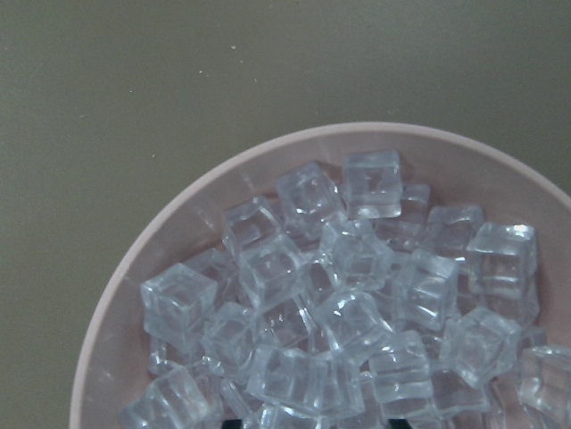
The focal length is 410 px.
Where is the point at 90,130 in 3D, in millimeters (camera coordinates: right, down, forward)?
(-116, -51, 247)

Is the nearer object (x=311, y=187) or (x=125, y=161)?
(x=311, y=187)

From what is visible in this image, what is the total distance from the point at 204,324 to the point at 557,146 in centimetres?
23.2

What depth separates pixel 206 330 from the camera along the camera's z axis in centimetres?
16.5

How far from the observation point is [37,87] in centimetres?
25.0

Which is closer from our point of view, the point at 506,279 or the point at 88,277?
the point at 506,279

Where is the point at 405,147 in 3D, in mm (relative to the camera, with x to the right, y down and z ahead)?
(45, -26, 155)

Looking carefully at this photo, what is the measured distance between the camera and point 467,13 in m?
0.262

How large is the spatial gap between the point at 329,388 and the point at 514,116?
198mm

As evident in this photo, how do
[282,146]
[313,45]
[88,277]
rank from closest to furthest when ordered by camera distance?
[282,146]
[88,277]
[313,45]

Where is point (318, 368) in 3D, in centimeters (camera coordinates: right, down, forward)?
(1.3, 6.1, 16.8)

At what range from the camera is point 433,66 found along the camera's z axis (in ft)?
0.842

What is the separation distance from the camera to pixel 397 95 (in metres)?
0.254

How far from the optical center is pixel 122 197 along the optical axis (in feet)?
0.795

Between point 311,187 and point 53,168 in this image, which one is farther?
point 53,168

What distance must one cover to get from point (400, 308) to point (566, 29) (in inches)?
8.78

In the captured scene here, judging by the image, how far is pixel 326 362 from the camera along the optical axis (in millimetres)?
170

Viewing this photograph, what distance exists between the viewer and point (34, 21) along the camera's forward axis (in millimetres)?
255

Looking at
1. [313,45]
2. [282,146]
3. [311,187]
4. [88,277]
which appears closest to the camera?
[282,146]

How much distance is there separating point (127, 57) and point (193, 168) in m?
0.081

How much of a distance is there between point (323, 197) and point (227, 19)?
0.155 meters

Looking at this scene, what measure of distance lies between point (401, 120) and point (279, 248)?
13.0 cm

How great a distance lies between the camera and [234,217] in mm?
173
